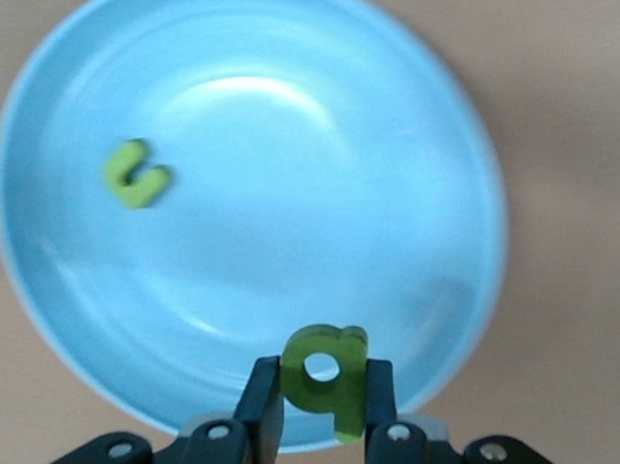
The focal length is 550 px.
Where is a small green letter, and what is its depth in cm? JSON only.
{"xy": [341, 396], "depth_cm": 14.9}
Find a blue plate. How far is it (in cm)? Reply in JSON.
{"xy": [331, 196], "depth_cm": 22.7}
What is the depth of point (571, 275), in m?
0.23
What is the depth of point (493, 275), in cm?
20.5
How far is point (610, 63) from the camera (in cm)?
20.6
